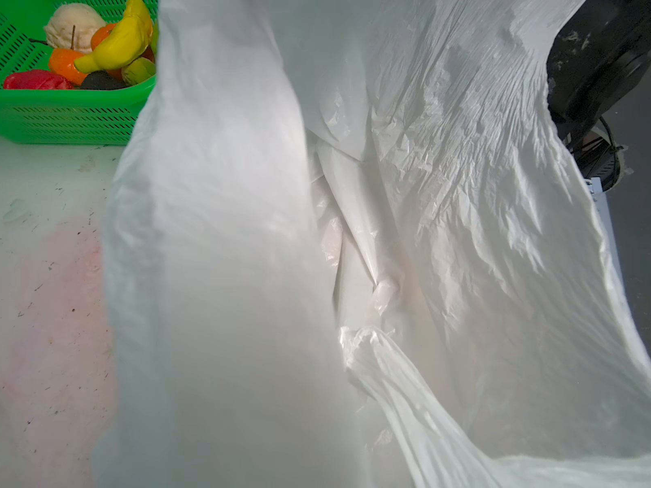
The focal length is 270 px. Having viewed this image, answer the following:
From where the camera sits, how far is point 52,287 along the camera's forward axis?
0.31 meters

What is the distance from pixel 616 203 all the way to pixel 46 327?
606 millimetres

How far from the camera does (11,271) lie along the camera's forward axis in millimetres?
327

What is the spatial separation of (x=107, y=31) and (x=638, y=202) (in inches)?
25.98

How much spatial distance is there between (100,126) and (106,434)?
31.9 cm

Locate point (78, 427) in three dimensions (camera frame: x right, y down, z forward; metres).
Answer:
(-0.230, 0.160, 0.248)

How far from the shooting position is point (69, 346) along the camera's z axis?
28.1 cm

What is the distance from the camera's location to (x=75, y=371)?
0.886 feet

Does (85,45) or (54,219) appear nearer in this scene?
(54,219)

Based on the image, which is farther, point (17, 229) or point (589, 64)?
point (17, 229)

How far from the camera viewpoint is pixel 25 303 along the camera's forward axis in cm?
30.7

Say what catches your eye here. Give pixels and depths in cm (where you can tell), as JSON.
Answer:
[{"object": "green basket", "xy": [55, 114], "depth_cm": 33.4}, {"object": "bag", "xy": [457, 212]}, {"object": "fruit", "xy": [119, 42], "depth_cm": 34.8}]

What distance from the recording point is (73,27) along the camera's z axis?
1.311 ft

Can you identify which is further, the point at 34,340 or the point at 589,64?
the point at 34,340

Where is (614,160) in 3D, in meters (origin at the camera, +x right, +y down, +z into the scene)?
(0.310, -0.083, 0.292)

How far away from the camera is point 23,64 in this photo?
45.8 centimetres

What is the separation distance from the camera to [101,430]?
0.24 m

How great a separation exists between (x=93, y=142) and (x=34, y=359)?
0.26 m
